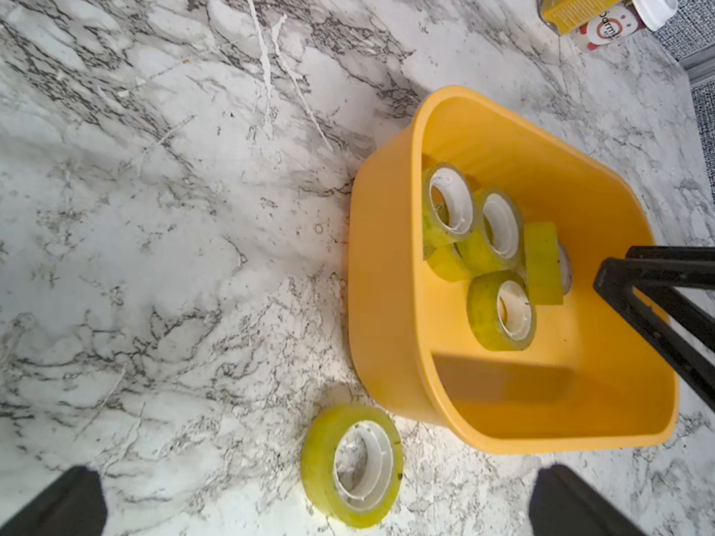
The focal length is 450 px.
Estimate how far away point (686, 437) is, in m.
0.416
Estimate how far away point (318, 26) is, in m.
0.264
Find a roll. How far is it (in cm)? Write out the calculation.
Pixel: (351, 431)
Opposite edges: (302, 450), (401, 477)
Size in pixels = √((401 − 302)² + (477 − 450)²) = 103 px
Real size ≈ 4.8 cm
Distance = focal length × real size ÷ size in pixels = 450 × 4.8 ÷ 103 = 21.0 cm
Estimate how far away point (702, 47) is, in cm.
66.4
